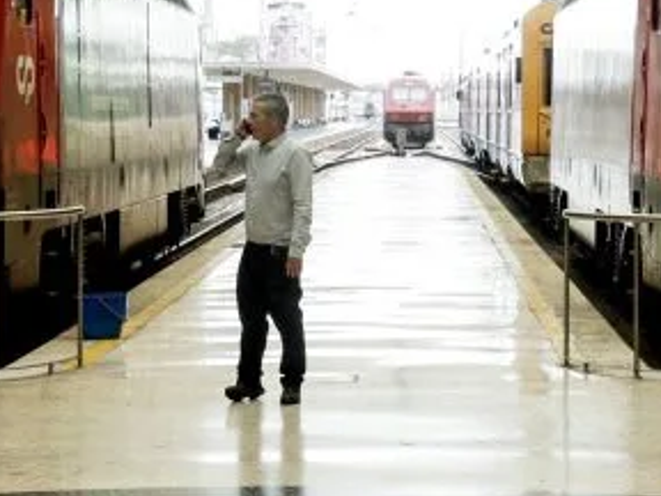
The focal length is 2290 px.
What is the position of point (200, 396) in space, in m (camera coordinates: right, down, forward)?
(-0.69, 0.79, 12.32)

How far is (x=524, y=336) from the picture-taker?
15.4 meters

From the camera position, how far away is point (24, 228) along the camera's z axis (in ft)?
51.5

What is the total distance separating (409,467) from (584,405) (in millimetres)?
2378

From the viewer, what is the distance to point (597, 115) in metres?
21.7

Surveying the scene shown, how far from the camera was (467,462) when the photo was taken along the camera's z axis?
9807 millimetres

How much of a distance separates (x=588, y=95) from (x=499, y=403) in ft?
37.8

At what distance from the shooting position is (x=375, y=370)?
530 inches

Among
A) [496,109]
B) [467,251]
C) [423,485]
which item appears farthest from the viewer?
[496,109]

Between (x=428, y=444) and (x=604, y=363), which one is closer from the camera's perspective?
(x=428, y=444)

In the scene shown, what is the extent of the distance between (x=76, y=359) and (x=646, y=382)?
3.47 m

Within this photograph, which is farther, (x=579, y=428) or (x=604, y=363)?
(x=604, y=363)

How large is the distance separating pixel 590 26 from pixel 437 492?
14672 mm

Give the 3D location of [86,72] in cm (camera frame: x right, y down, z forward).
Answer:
(-201, -145, 1906)

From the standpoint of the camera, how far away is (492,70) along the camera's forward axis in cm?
4909

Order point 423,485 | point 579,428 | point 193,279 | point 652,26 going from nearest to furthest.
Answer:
point 423,485, point 579,428, point 652,26, point 193,279

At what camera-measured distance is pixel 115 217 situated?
21.6 meters

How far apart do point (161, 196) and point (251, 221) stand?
13860 mm

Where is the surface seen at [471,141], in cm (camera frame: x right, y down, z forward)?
(402, -304, 6517)

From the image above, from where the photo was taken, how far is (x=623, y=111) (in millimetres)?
18840

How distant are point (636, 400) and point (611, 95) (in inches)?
332

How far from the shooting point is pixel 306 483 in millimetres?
9286

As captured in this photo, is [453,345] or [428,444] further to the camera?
[453,345]
